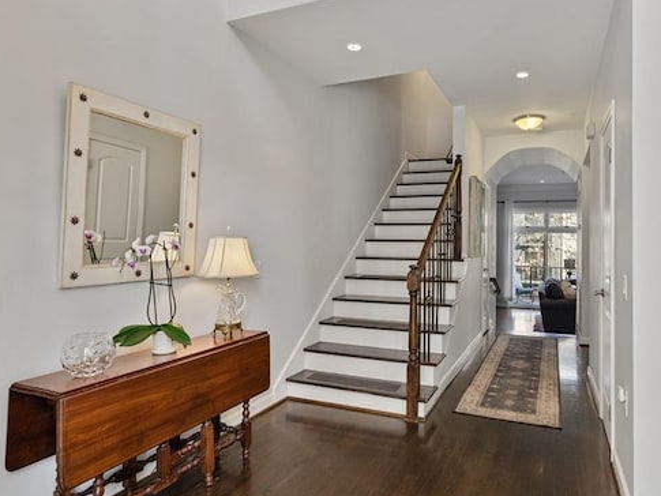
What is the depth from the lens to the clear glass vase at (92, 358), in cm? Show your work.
Edges: (61, 354), (116, 354)
True span parallel to the image plane ≈ 22.4 cm
Apparent span = 116 - 61 = 55 px
Focal length ≈ 450 px
Distance from the camera = focal length × true span / apparent span = 450 × 22.4 / 55 = 183.3 cm
